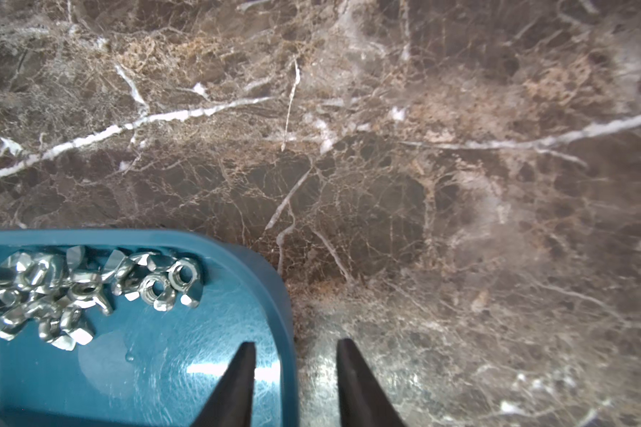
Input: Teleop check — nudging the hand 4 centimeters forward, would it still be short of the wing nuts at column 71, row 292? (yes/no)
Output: yes
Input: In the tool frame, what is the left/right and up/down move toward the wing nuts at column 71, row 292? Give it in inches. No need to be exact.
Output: left 6 / down 1
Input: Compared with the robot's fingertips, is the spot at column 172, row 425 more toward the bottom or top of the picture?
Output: bottom
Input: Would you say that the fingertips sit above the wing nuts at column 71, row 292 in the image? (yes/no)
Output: no
